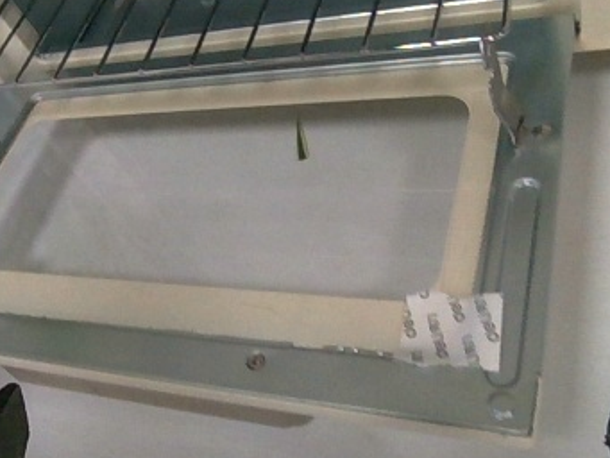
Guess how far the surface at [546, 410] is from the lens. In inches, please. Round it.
Around 9in
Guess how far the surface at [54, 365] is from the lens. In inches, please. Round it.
Around 10in
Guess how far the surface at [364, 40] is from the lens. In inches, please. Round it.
Around 12in
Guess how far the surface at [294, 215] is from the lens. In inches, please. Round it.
Around 12in
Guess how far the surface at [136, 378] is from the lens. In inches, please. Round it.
Around 9in
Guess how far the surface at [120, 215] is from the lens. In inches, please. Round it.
Around 14in
